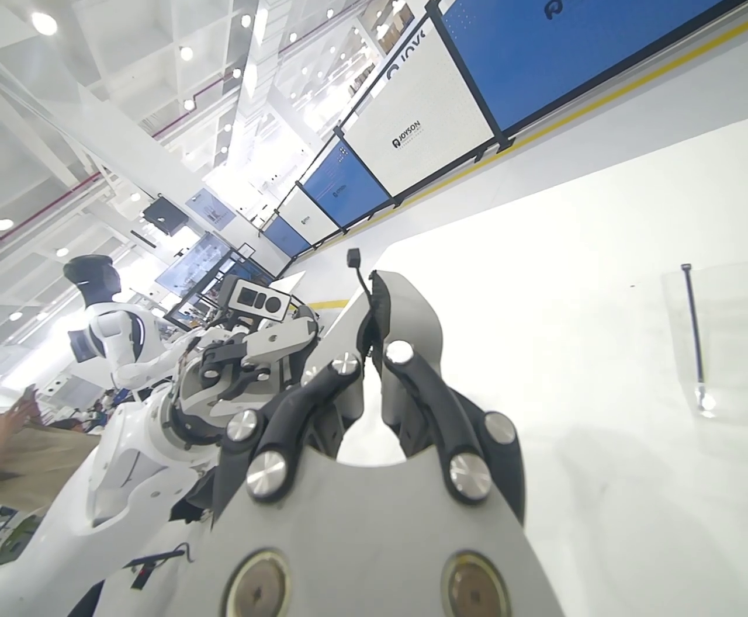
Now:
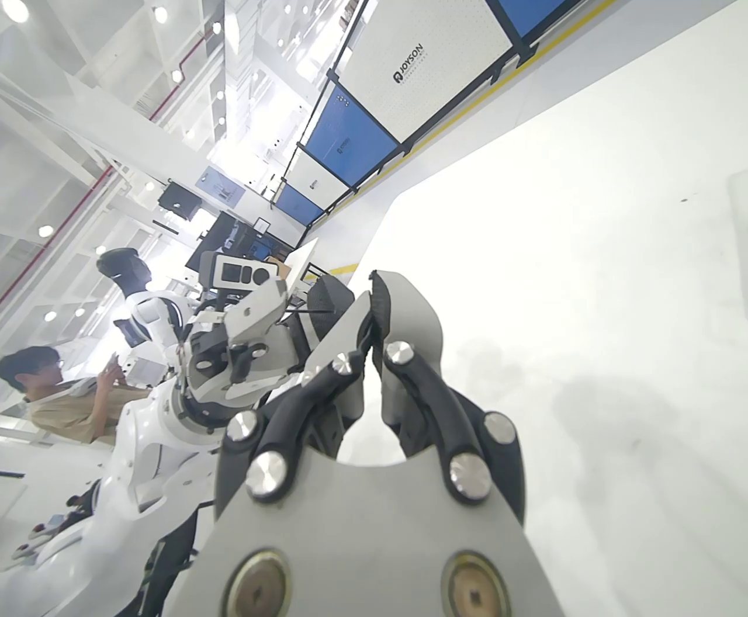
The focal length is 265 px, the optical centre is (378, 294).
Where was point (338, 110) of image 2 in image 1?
[339, 160]
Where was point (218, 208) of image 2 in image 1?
[204, 228]
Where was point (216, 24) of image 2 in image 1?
[236, 70]
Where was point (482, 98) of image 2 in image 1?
[466, 172]
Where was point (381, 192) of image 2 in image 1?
[370, 237]
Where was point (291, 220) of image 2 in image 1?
[277, 250]
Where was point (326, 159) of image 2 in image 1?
[321, 199]
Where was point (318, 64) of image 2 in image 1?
[324, 119]
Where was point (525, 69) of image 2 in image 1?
[503, 156]
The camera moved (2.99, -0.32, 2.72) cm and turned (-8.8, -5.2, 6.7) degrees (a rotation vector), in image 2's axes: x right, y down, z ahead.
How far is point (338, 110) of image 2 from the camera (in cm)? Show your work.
Same point in image 1: (339, 160)
Lens distortion: small
Corrected for the turn = (339, 160) rotated by (8.8, 5.2, -6.7) degrees = (342, 111)
Disparity in x = 342 - 338 = 4 px, too small to triangulate
Depth by eye ≈ 284.8 cm
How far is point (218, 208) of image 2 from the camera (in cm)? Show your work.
Same point in image 1: (204, 228)
Lens distortion: small
Corrected for the turn = (204, 228) rotated by (8.8, 5.2, -6.7) degrees = (221, 207)
Disparity in x = 221 - 218 = 3 px, too small to triangulate
Depth by eye ≈ 494.4 cm
